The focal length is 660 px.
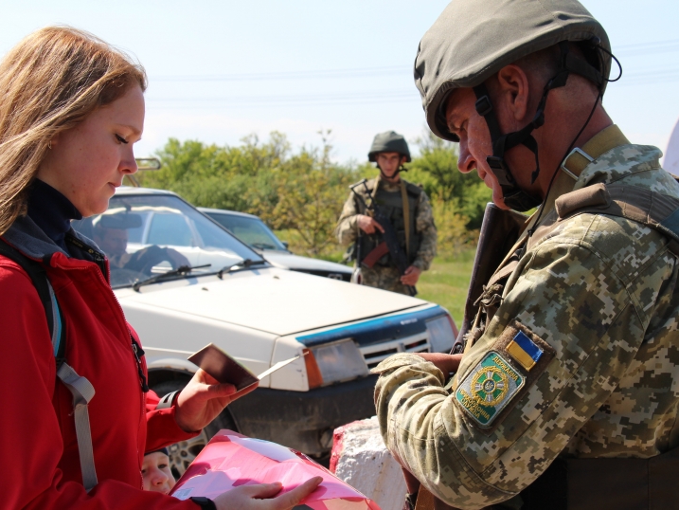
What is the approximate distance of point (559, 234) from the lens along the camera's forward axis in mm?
1400

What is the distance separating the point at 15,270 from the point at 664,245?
134 centimetres

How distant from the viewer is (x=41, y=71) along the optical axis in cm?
150

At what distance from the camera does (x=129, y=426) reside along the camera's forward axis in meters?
1.56

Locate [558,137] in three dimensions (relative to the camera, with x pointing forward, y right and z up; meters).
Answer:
(1.62, 0.54, 0.29)

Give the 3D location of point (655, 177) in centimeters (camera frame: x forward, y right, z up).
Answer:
(153, 74, 18)

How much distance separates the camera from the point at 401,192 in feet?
23.3

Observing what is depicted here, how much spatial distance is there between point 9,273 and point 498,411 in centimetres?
103

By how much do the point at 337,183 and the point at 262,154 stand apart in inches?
658

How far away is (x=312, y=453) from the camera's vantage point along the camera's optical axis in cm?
349

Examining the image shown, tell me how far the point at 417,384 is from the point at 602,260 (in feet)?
1.78

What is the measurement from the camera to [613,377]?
4.41ft

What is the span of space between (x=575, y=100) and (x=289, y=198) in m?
15.5

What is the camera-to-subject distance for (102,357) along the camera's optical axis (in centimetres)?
147

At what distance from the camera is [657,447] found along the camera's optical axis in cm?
142

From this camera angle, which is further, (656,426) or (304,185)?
(304,185)

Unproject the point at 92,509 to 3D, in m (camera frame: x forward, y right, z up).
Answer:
(1.28, -0.48, -0.50)

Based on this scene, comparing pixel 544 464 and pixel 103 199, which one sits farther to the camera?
pixel 103 199

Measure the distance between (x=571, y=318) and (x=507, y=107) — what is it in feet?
1.91

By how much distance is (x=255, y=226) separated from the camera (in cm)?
1007

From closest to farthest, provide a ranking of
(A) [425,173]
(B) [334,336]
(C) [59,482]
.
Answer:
(C) [59,482] → (B) [334,336] → (A) [425,173]

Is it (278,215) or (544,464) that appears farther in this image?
(278,215)

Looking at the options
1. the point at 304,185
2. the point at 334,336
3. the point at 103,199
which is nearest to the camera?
the point at 103,199
